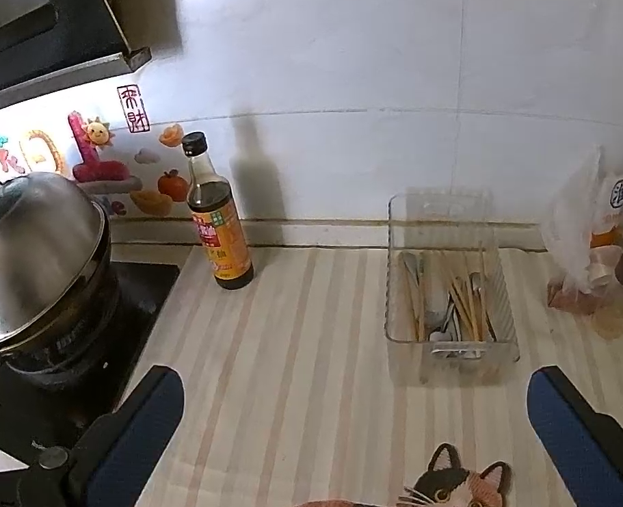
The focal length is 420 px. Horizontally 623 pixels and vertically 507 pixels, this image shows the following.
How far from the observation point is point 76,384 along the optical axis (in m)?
0.564

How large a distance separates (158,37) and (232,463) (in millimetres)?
588

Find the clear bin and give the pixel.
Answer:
(449, 292)

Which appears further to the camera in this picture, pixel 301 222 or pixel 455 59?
pixel 301 222

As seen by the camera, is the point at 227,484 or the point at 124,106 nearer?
the point at 227,484

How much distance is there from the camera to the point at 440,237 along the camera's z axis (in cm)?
67.5

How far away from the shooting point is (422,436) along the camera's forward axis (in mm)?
465

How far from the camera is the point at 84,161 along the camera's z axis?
71.8 centimetres

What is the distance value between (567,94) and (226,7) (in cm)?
48.3

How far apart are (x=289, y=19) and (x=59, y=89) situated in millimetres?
352

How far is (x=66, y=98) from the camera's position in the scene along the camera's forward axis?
624 millimetres

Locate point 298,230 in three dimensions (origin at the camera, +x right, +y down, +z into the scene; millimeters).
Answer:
(-23, -40, 727)

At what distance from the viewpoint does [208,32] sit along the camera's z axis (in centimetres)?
51.5

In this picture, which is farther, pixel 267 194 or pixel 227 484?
pixel 267 194

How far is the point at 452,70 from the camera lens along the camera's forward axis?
494mm

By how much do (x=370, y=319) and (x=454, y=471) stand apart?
0.841 ft

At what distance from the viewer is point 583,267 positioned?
1.682 feet

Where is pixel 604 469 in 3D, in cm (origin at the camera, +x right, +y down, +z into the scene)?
(6.1, 4.7, 6.5)
